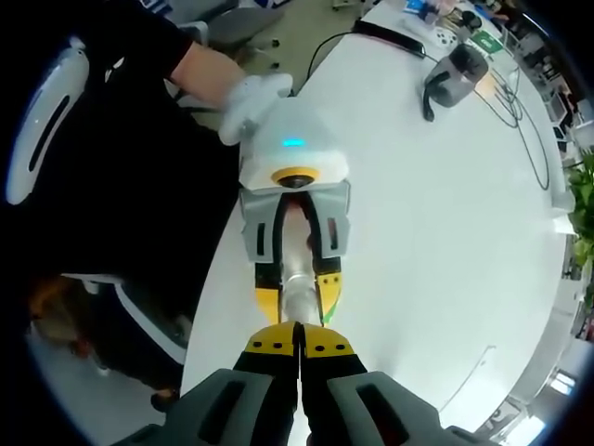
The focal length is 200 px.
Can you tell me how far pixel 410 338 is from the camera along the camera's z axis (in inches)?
9.05

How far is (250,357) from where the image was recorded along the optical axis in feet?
0.230

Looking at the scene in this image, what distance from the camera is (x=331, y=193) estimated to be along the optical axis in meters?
0.162

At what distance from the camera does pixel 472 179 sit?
238 mm

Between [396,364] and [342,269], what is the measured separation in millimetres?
187

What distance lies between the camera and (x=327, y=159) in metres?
0.100

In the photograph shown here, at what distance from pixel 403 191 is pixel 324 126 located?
18.0cm

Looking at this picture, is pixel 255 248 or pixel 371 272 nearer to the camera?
pixel 255 248

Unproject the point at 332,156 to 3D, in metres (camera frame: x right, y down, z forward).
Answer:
(0.014, -0.039, 0.100)

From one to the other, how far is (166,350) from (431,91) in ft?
2.331

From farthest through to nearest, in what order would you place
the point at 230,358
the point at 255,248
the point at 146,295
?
the point at 146,295 > the point at 230,358 > the point at 255,248

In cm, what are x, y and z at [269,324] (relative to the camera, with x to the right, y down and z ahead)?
(-4.7, 12.2, 22.7)

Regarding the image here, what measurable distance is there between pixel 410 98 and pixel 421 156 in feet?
0.360

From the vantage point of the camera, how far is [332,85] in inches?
9.30

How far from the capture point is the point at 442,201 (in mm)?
235

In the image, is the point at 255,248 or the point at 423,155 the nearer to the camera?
the point at 255,248

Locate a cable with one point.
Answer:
[520,121]

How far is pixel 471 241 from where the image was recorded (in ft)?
0.773
